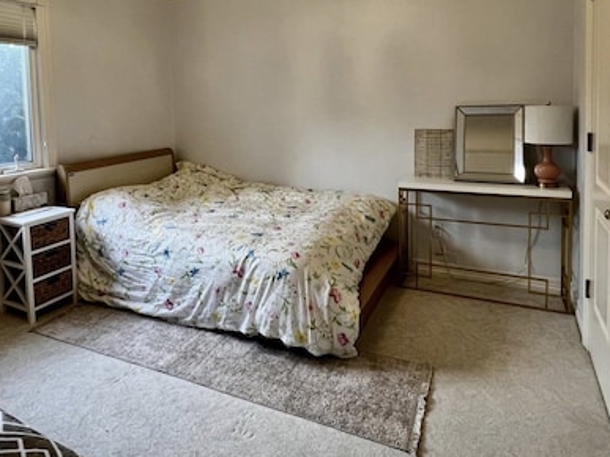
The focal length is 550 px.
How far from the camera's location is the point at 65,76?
153 inches

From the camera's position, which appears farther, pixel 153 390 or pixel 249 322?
pixel 249 322

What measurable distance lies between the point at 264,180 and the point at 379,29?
1.55 metres

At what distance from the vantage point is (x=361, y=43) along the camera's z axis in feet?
14.1

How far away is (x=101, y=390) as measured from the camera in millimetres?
2546

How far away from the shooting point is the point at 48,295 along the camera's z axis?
3409 mm

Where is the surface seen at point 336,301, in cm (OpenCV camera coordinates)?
(16, 38, 280)

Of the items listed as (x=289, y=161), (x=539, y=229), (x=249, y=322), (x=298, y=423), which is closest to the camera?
(x=298, y=423)

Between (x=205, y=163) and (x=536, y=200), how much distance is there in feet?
9.19

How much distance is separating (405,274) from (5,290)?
113 inches

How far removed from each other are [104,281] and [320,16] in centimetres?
264

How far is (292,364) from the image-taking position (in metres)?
2.84

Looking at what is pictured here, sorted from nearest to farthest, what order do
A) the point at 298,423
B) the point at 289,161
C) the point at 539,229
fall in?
1. the point at 298,423
2. the point at 539,229
3. the point at 289,161

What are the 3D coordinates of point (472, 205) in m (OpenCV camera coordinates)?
(1.23, -0.17, 4.19)

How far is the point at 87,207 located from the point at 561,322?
10.4 feet

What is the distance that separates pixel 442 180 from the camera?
13.4ft

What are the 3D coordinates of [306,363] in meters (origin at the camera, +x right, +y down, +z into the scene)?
(0.00, 0.71, 2.86)

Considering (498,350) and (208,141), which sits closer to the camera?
(498,350)

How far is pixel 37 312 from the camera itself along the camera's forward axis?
3375 mm

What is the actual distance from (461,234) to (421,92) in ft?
3.63

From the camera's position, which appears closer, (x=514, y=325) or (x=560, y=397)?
(x=560, y=397)

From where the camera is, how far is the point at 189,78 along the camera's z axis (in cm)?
501

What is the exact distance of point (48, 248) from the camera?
338 cm
